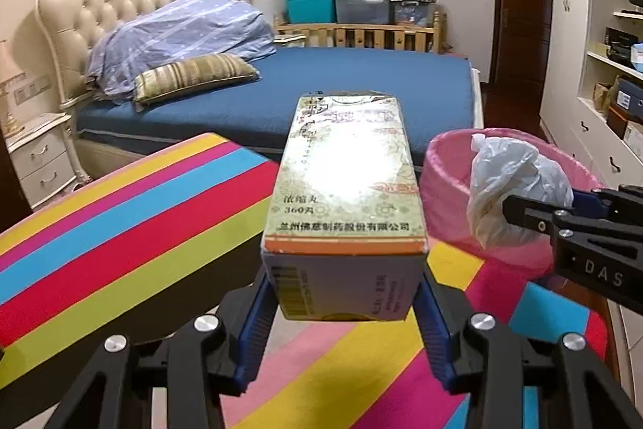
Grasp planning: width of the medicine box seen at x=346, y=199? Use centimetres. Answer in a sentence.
The physical width of the medicine box seen at x=346, y=199 comes out to 4.8 cm.
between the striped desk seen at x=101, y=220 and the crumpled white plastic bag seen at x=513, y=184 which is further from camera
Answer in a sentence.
For the striped desk seen at x=101, y=220 versus the crumpled white plastic bag seen at x=513, y=184, the deeper object is the striped desk.
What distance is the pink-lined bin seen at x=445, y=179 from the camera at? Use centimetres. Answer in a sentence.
From the viewpoint of this photo, the pink-lined bin seen at x=445, y=179 is 31.7 cm away.
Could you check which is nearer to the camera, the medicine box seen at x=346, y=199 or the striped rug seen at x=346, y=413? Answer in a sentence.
Between the medicine box seen at x=346, y=199 and the striped rug seen at x=346, y=413, the one more in the foreground is the medicine box.
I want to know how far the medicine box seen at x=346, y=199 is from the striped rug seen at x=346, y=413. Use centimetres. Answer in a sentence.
In the real scene, the medicine box seen at x=346, y=199 and the striped rug seen at x=346, y=413 are separated by 13.0 cm, point to point.
